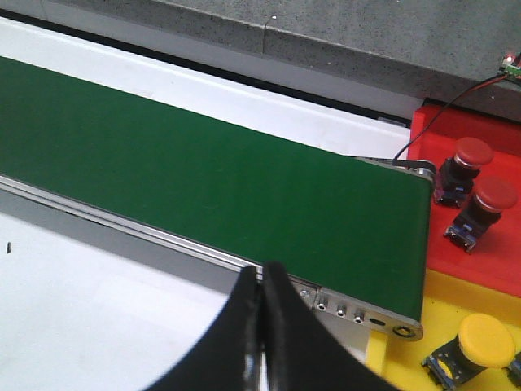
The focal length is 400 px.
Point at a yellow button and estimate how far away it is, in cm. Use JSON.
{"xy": [487, 344], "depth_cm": 27.7}
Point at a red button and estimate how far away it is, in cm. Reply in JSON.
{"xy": [473, 151], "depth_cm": 40.7}
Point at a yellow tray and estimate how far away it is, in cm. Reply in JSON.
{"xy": [451, 297], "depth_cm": 37.5}
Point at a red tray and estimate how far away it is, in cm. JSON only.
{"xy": [492, 266], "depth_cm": 40.6}
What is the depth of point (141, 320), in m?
0.35
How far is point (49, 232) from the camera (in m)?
0.41
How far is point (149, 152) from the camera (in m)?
0.39
